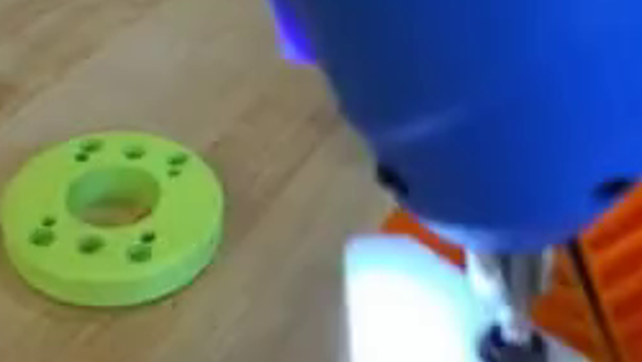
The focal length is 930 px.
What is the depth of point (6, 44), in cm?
49.4
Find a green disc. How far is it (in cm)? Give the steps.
Pixel: (114, 201)
Opposite edges: (1, 219), (222, 219)
Size in the image = 222 − 1 = 221 px
Real size ≈ 8.6 cm
Distance from the camera = focal length × real size / size in the image = 930 × 8.6 / 221 = 36.2 cm
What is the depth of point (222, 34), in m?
0.517
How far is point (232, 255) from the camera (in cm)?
38.7
